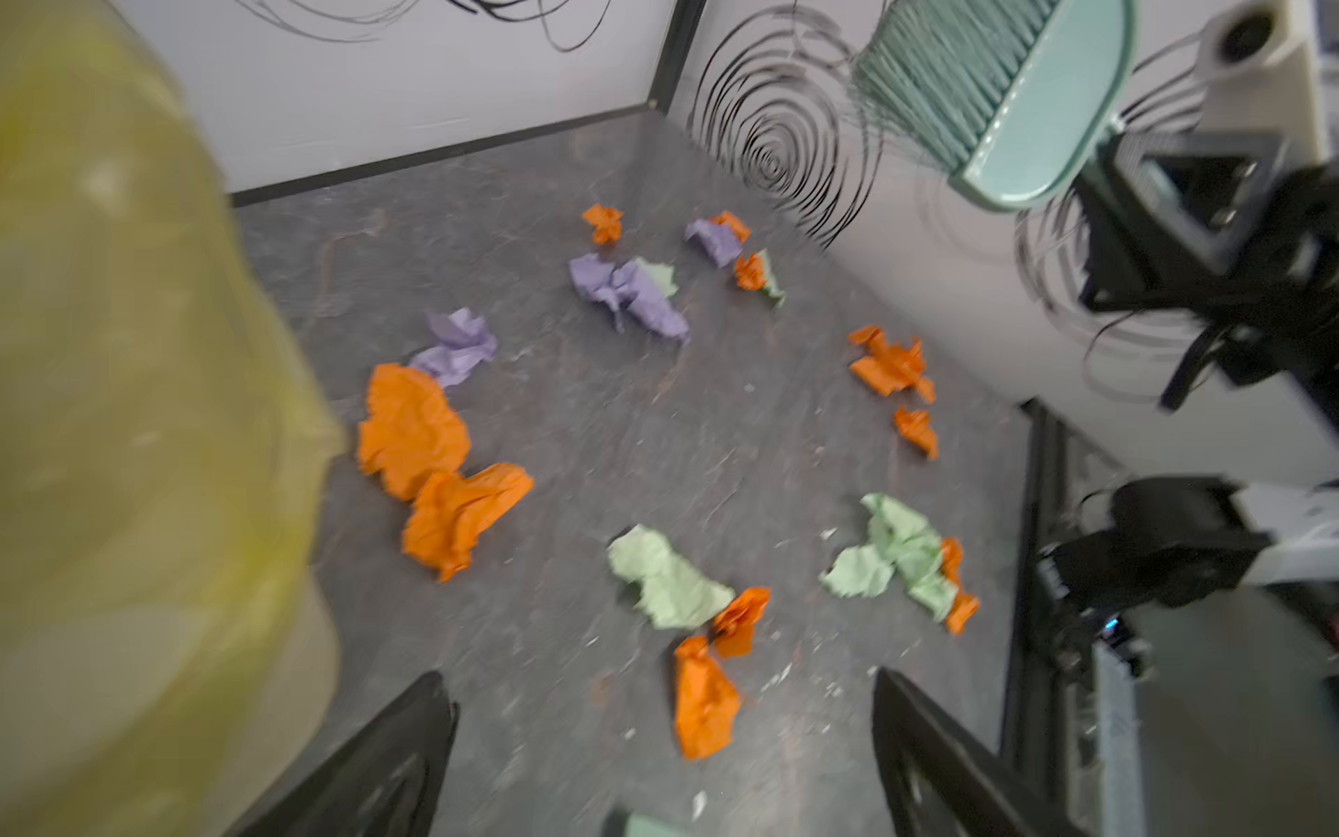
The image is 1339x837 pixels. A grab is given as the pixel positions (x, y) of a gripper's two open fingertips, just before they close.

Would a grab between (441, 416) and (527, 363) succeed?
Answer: No

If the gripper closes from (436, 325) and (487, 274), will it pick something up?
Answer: No

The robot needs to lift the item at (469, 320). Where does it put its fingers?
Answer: [[430, 397], [515, 345]]

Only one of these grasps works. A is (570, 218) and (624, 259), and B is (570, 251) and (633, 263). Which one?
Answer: A

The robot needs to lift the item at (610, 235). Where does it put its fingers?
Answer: [[578, 218], [628, 252]]

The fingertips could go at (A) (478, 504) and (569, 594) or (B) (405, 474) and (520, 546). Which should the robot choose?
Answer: B

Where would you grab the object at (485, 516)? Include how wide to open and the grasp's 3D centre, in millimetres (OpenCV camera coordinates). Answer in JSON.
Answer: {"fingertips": [[417, 476], [505, 545]], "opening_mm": 71, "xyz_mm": [-132, 51, 302]}

